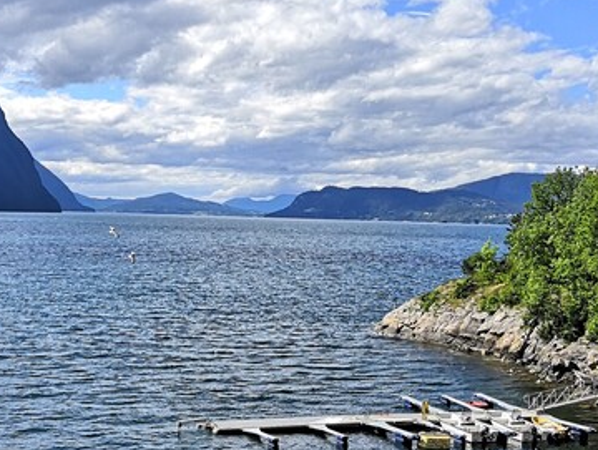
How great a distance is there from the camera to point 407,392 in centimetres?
7651

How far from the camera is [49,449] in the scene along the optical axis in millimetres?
51782

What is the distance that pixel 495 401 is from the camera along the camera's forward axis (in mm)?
70462

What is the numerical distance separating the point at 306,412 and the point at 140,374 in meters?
17.1

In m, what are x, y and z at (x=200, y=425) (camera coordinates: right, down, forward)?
(-7.04, 14.23, 59.84)

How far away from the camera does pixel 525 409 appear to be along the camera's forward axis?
69398mm

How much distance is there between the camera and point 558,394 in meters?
74.9

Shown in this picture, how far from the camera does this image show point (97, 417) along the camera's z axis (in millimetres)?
60265

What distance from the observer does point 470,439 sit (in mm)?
59272

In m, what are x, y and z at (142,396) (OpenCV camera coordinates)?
(-12.65, 13.77, 67.71)

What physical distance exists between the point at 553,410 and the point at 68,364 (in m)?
42.4

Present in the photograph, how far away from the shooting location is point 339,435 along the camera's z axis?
194ft

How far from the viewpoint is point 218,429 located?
5896 cm

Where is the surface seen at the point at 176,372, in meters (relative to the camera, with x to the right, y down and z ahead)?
(-11.31, 13.66, 77.94)

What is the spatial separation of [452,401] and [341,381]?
1287cm
